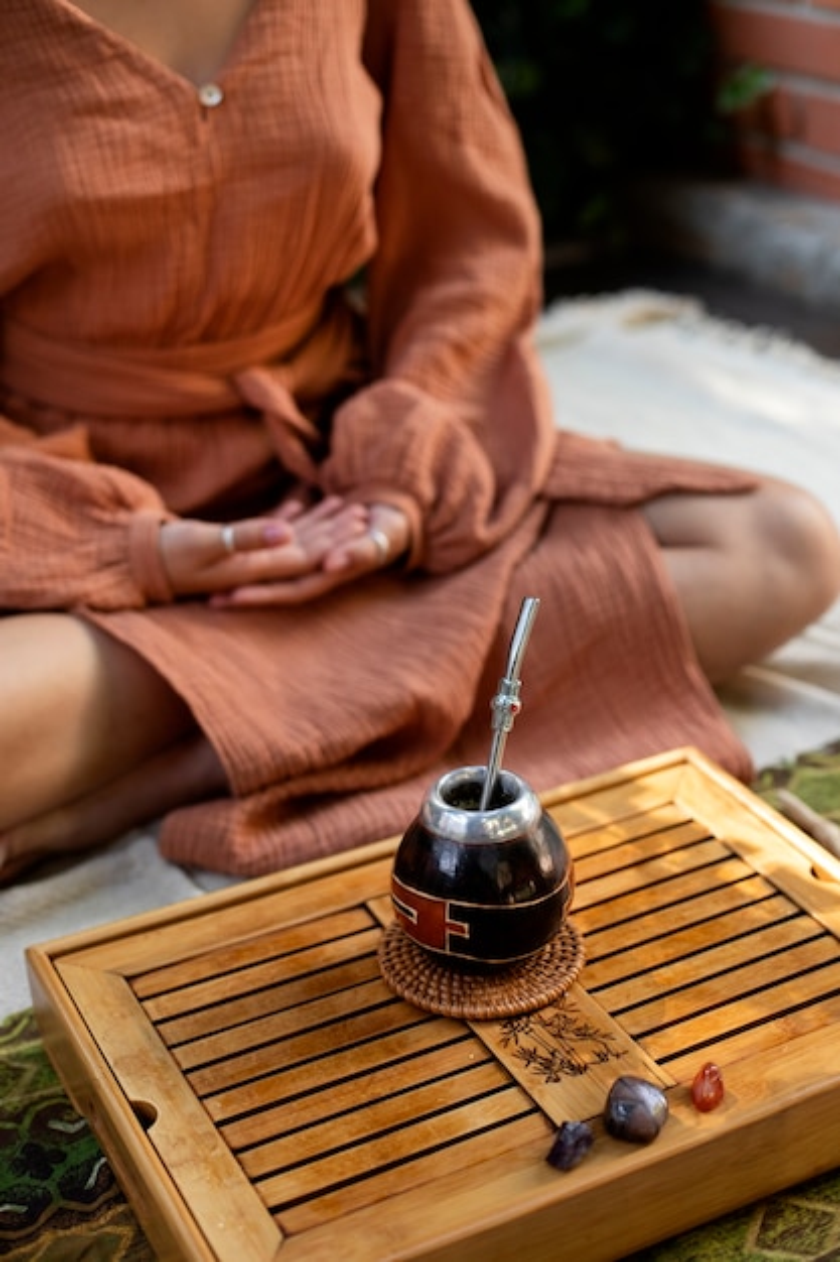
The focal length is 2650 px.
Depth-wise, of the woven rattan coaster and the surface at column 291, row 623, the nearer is the woven rattan coaster.
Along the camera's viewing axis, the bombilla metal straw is 1.30 m out.
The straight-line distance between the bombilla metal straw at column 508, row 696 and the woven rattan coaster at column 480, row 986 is 0.15 m.
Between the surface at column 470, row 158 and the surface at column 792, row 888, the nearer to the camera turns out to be the surface at column 792, row 888.
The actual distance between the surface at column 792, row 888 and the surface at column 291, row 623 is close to 0.42 m.
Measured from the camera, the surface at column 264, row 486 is 1.76 m away.
